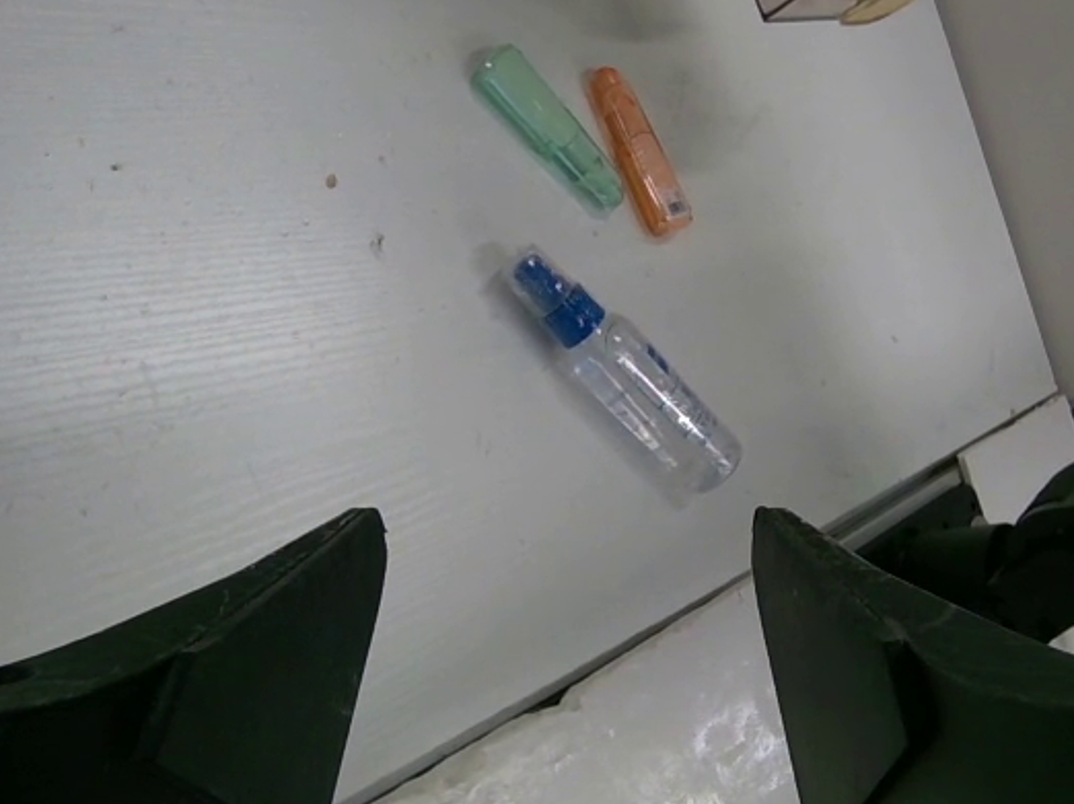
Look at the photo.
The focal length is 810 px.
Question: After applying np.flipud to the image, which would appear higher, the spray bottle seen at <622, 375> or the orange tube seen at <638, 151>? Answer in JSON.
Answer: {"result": "the spray bottle"}

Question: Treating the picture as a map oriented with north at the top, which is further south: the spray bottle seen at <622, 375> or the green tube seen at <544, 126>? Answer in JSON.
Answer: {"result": "the spray bottle"}

